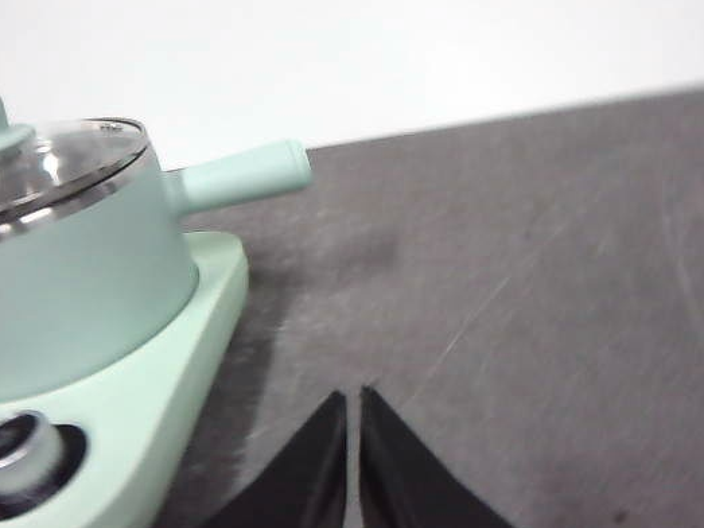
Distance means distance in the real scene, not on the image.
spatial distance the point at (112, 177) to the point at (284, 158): 9.7 cm.
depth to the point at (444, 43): 66.3 cm.
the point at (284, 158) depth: 35.1 cm.
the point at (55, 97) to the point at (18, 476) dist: 61.1 cm.
